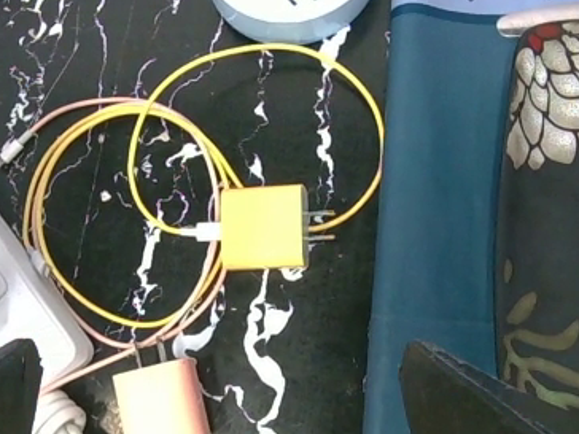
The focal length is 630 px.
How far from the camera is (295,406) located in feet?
1.050

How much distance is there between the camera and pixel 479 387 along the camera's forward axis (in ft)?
0.365

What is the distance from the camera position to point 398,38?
0.349 metres

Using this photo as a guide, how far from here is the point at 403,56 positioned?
0.346 m

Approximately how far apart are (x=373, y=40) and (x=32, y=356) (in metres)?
0.280

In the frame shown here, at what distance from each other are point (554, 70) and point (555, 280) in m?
0.103

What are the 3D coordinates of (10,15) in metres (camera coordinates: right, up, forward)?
(-0.181, 0.131, 0.399)

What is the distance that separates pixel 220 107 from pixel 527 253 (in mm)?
182

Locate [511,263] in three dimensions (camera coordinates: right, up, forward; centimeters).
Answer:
(10.4, -2.2, 30.4)

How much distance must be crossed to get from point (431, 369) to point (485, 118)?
0.781 feet

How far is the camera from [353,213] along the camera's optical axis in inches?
13.39

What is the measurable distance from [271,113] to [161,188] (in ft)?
0.248

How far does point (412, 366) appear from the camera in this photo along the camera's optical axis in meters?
0.140

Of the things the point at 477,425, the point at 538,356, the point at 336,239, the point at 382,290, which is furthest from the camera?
the point at 336,239

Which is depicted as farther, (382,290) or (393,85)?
(393,85)

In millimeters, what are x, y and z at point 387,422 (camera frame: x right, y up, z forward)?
(47, -100, 302)

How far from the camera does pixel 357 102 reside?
0.356 meters

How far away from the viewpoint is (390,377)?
30.7cm

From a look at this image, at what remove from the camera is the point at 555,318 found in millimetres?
302

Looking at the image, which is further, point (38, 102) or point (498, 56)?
point (38, 102)

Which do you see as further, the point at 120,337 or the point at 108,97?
the point at 108,97

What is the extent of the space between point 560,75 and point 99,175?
252mm

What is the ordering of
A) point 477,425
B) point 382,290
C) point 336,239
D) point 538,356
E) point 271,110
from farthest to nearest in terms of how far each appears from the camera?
point 271,110 > point 336,239 > point 382,290 > point 538,356 > point 477,425
